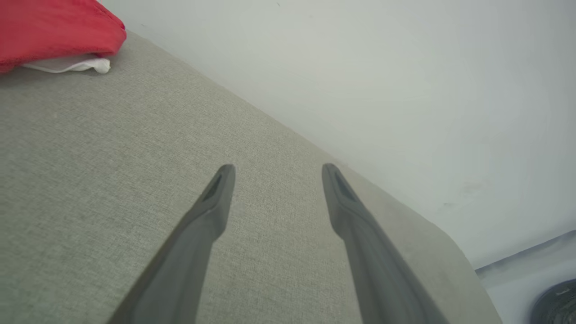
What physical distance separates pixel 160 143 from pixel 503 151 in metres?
0.909

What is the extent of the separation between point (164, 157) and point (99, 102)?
95mm

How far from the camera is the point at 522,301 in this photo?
86.0 centimetres

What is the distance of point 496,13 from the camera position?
46.2 centimetres

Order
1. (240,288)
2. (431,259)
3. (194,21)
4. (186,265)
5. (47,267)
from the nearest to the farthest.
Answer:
(186,265), (47,267), (240,288), (431,259), (194,21)

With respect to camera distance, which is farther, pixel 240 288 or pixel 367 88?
pixel 367 88

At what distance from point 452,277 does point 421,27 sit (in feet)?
1.788

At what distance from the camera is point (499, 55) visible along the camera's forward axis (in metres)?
0.507

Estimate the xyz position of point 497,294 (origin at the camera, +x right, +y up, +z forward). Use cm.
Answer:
(94.1, -62.2, 91.6)

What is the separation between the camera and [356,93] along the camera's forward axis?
0.593 meters

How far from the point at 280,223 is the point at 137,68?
294 millimetres

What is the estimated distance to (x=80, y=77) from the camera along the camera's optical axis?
0.239 meters

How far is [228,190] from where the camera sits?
3.58 inches

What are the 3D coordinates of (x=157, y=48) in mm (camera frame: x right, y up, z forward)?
(-227, 189, 380)

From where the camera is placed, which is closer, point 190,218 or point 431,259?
point 190,218

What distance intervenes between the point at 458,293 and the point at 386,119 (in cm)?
43.2

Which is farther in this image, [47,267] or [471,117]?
[471,117]

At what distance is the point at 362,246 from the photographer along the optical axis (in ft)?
0.217

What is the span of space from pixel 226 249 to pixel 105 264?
0.091 meters

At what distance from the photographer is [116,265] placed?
155 mm

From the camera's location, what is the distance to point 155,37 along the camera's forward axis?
22.22 inches

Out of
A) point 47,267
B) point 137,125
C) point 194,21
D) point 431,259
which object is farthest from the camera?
point 194,21

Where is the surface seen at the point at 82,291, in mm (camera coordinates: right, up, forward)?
(-135, -90, 137)
